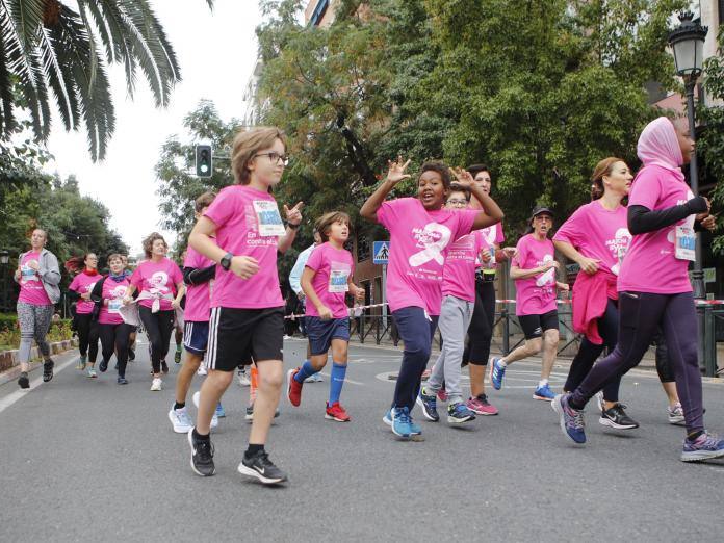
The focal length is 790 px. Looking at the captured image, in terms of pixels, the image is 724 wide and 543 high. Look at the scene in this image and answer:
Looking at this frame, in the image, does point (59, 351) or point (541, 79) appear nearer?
point (541, 79)

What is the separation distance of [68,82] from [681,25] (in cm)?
865

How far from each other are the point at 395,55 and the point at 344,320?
17.3 m

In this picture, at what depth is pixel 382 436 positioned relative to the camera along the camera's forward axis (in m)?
5.46

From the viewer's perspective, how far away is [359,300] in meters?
7.71

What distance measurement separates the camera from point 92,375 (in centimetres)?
1160

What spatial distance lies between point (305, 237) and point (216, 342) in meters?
29.4

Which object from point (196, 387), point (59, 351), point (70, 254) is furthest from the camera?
point (70, 254)

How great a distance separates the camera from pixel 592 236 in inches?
228

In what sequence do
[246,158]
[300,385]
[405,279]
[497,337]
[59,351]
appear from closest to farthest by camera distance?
[246,158]
[405,279]
[300,385]
[59,351]
[497,337]

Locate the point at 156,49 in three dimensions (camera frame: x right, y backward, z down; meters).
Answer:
(-1.67, -6.47, -1.81)

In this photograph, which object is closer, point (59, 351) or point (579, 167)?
point (579, 167)

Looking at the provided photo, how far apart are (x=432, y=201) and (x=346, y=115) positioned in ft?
64.8

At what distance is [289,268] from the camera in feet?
120

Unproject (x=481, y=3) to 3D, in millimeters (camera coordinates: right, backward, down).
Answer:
(2356, -15621, -5297)

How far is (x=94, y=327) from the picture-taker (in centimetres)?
1192

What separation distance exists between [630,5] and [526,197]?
14.6ft

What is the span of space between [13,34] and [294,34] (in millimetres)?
19790

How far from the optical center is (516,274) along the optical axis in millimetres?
7291

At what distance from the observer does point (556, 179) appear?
16625 mm

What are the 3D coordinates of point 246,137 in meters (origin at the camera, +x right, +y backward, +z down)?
(-0.63, -4.31, -0.73)

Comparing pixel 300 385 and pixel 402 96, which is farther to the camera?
pixel 402 96

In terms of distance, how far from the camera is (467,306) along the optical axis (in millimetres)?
6148
